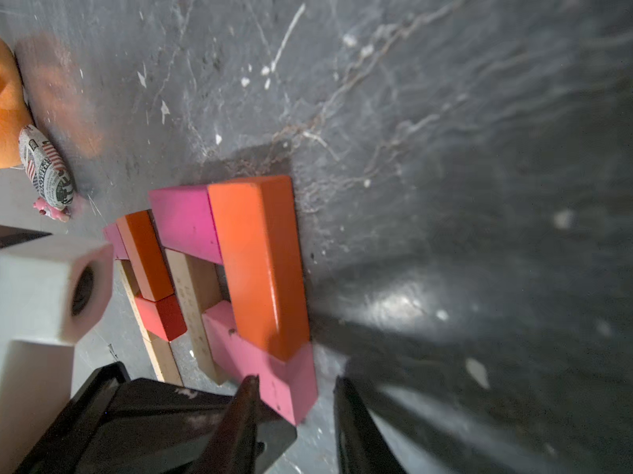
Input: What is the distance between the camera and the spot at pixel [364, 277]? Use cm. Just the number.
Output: 8.3
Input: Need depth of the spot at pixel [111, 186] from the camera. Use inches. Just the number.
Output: 8.8
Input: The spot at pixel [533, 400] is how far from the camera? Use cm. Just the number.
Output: 6.3
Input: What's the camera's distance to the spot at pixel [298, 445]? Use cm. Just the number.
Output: 14.0
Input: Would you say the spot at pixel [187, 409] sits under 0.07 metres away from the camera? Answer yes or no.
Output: no
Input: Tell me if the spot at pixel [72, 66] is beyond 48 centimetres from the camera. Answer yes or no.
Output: no
